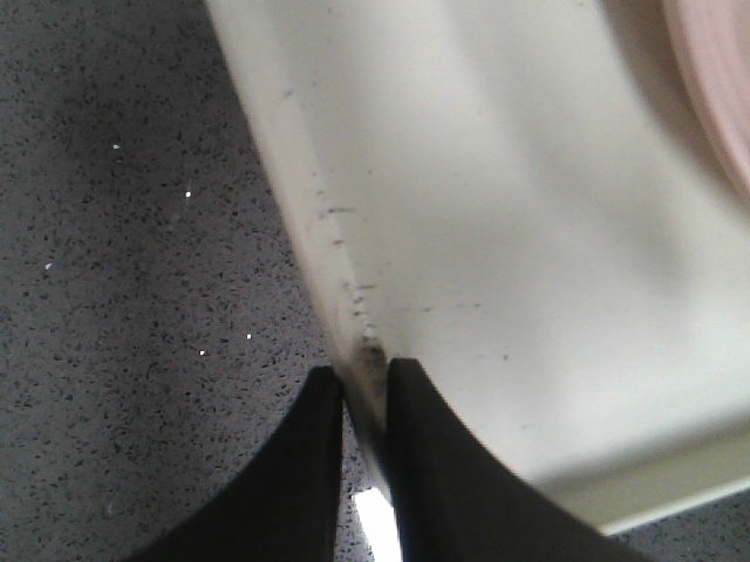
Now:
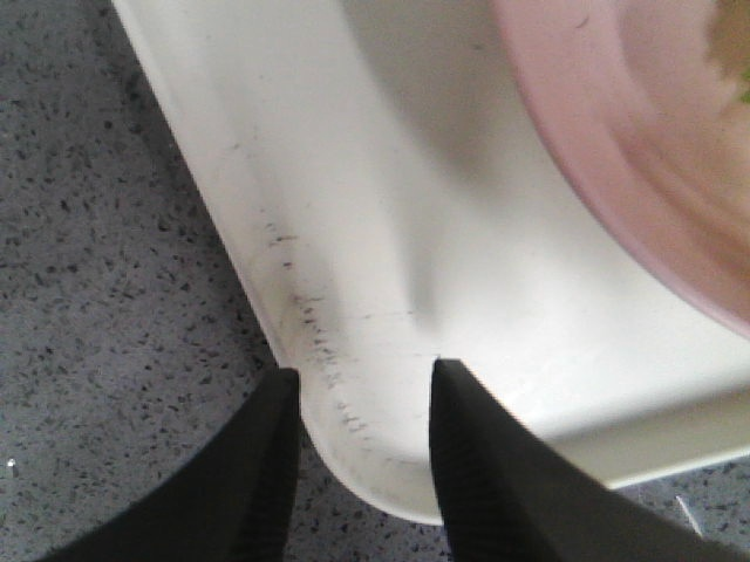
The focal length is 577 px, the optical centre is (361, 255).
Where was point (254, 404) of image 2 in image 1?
on the gripper
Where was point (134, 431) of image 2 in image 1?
[22, 508]
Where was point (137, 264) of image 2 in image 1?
[35, 384]
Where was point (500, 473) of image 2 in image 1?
on the gripper
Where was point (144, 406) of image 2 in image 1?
[31, 488]
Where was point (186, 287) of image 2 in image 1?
[69, 398]
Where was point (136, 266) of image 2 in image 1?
[34, 385]
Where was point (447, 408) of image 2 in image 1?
on the gripper
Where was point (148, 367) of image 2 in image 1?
[36, 457]
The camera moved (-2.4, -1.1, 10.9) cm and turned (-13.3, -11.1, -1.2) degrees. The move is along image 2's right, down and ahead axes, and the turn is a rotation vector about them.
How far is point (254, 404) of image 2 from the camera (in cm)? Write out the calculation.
Match in image 1: it moves with the camera, so can't triangulate
Estimated depth ≈ 9.6 cm
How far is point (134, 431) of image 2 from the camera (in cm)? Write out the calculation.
Match in image 1: (22, 508)
Lens distortion: small
Without the rotation = (22, 508) rotated by (13.3, 11.1, 1.2) degrees = (172, 341)
Shift in y = 341 - 431 = -90 px
Pixels from centre = 341 - 255 = 86 px
Depth = (focal length * move down - pixels from centre * move ahead) / shift = (577 * (-1.1) - 86 * 10.9) / (-90) = (-634.7 - 937.4) / (-90) = -1572.1 / (-90) = 17.5 cm
